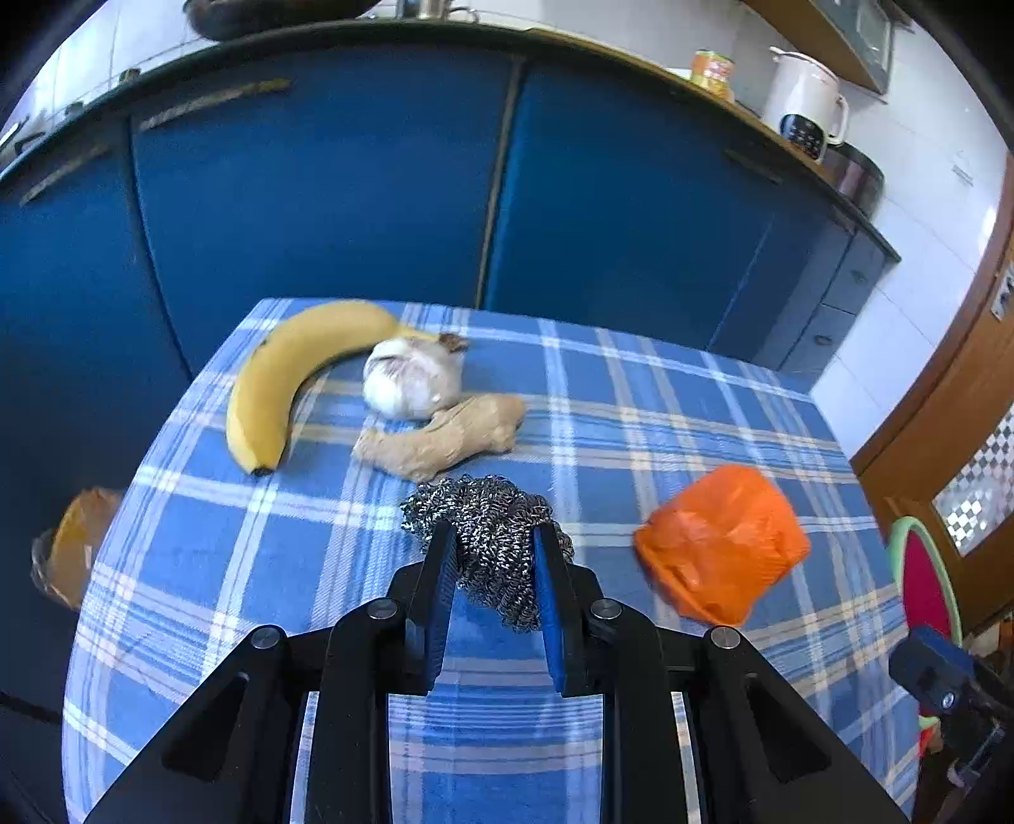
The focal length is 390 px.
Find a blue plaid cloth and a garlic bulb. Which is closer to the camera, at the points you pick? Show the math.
Blue plaid cloth: at (209, 550), depth ~ 14.3 cm
Garlic bulb: at (410, 376), depth ~ 19.7 cm
Depths: 14.3 < 19.7
Answer: blue plaid cloth
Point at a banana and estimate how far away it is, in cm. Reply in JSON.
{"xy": [333, 330], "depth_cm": 22.1}
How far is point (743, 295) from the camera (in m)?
0.583
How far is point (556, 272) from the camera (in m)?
0.449
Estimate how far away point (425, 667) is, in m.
0.065
